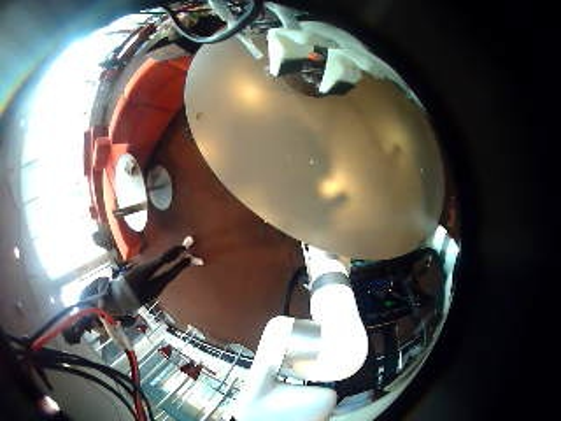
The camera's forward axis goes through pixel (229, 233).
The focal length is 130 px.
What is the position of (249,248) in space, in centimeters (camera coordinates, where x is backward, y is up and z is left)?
(-128.3, -14.4, -21.8)

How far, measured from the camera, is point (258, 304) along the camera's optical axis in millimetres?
1516

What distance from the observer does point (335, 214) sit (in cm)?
22.3

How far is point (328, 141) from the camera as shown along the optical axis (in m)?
0.178

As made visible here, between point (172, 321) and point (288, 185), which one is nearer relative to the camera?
point (288, 185)

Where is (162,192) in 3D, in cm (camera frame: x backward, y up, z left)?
(-153.1, 53.4, 84.0)

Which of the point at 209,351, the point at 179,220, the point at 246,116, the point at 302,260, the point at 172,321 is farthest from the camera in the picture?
the point at 172,321

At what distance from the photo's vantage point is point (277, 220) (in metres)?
0.292

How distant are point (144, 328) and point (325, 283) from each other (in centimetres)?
538.9

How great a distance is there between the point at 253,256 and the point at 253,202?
106.1cm

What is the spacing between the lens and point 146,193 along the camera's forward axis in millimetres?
1056

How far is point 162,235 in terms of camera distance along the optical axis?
1968 mm

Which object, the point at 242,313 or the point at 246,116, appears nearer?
the point at 246,116

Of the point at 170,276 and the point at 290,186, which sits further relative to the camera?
the point at 170,276

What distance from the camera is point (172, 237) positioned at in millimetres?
1836

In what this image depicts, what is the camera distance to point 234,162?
28.9cm

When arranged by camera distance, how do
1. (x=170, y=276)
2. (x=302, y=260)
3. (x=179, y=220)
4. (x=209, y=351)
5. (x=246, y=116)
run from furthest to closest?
(x=209, y=351), (x=179, y=220), (x=170, y=276), (x=302, y=260), (x=246, y=116)

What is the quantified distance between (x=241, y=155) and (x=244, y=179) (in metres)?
0.059

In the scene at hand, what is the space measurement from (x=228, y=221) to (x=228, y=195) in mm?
257

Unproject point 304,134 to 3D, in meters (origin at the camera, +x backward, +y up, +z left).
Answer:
(-0.196, 0.198, -0.151)

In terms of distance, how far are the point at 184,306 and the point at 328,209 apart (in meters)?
3.151

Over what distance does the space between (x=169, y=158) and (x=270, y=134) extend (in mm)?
1525

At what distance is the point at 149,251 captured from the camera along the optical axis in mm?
2427
